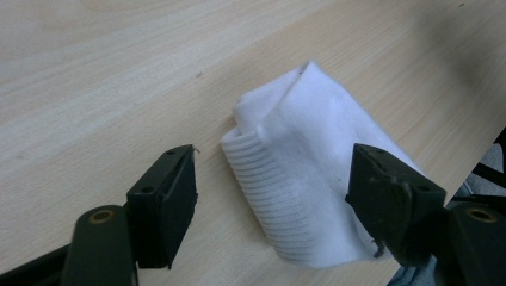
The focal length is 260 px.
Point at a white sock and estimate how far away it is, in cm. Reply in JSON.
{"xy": [302, 122], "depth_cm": 12.1}
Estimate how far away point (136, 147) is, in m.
0.133
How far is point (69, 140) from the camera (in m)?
0.122
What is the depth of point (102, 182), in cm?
12.5
